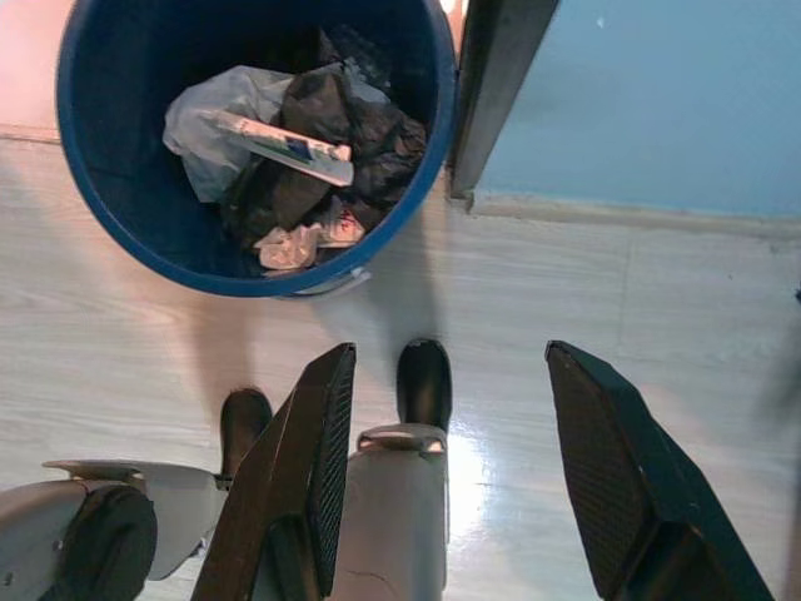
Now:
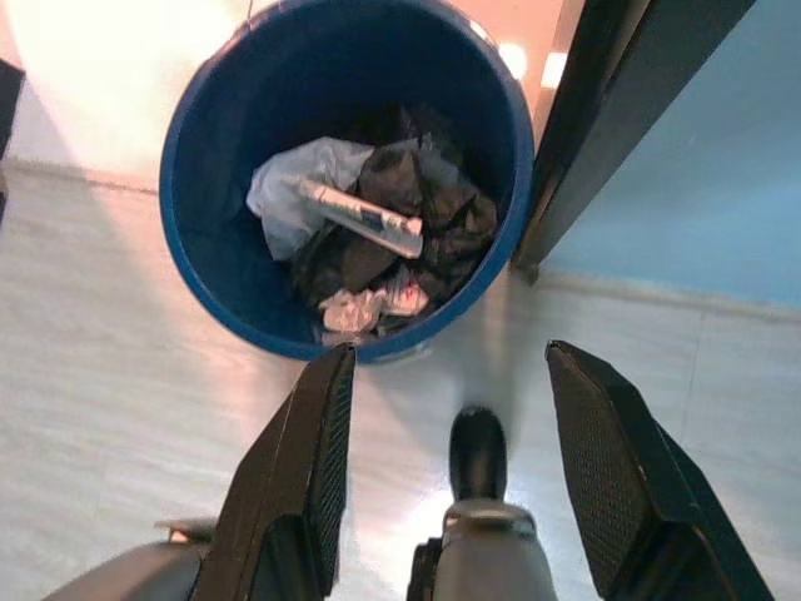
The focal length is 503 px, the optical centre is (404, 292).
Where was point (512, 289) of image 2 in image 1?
[450, 218]
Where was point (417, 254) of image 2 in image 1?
[348, 183]
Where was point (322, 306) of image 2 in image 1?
[257, 245]
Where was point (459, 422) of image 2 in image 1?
[406, 355]
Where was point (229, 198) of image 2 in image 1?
[143, 137]
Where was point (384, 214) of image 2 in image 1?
[311, 143]
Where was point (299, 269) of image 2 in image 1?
[229, 210]
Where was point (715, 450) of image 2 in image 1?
[646, 355]
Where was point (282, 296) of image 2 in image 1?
[213, 239]
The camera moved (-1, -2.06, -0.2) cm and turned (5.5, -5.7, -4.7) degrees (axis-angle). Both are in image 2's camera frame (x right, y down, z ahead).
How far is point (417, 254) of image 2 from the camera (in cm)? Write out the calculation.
Match in image 1: (348, 183)
Lens distortion: small
Without the rotation = (348, 183) rotated by (-5.5, 5.7, 4.7) degrees = (406, 231)
Disparity in y = 231 - 254 = -23 px
Pixels from centre = 231 - 292 = -61 px
Depth = (focal length * move down - pixels from centre * move ahead) / disparity = (503 * (-2.06) - (-61) * (-0.2)) / (-23) = (-1036.18 - 12.2) / (-23) = -1048.38 / (-23) = 45.6 cm
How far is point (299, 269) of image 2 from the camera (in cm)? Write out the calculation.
Match in image 1: (229, 210)
Lens distortion: small
Without the rotation = (229, 210) rotated by (-5.5, 5.7, 4.7) degrees = (290, 249)
Disparity in y = 249 - 269 = -20 px
Pixels from centre = 249 - 292 = -43 px
Depth = (focal length * move down - pixels from centre * move ahead) / disparity = (503 * (-2.06) - (-43) * (-0.2)) / (-20) = (-1036.18 - 8.6) / (-20) = -1044.78 / (-20) = 52.2 cm
